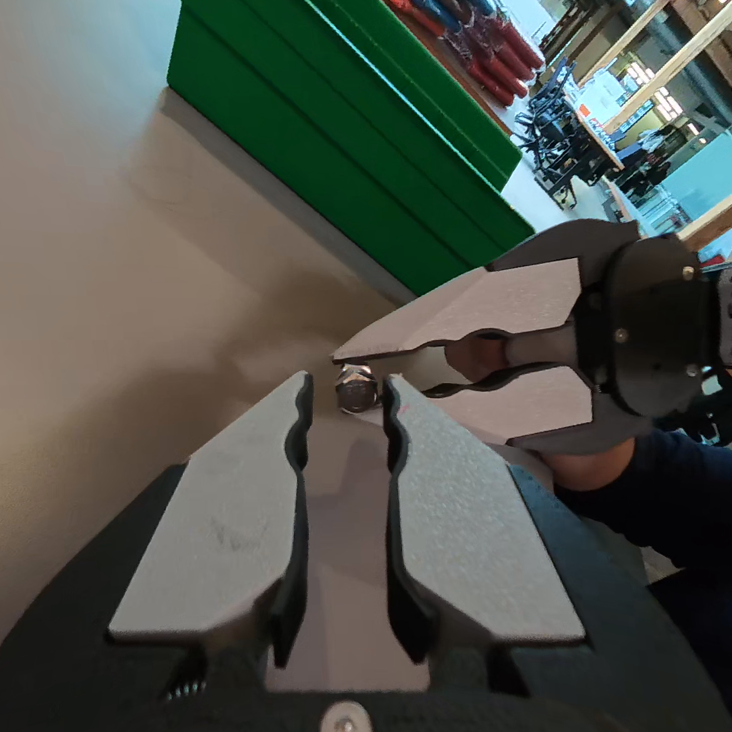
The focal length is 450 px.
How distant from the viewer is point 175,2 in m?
0.433

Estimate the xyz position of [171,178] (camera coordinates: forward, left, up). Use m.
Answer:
(0.285, 0.120, 0.110)

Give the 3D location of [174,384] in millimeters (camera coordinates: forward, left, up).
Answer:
(199, 87, -10)

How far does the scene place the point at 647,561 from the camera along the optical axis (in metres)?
0.530

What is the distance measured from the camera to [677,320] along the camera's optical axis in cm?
19.5

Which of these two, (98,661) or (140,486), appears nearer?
(98,661)

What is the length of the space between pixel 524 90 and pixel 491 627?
81.15 inches

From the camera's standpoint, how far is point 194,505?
80 mm

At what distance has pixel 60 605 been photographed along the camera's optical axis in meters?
0.061

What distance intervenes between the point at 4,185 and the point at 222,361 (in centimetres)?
12.1

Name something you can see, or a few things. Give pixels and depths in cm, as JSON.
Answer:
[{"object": "green bin", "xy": [336, 116], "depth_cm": 32.6}]

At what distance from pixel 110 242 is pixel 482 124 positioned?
15.90 inches

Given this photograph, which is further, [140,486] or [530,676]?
[140,486]

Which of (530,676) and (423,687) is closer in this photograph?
(530,676)

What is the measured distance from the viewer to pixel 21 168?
0.218m

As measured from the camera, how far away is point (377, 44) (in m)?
0.471

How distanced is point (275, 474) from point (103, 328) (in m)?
0.147

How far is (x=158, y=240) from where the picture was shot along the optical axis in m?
0.247
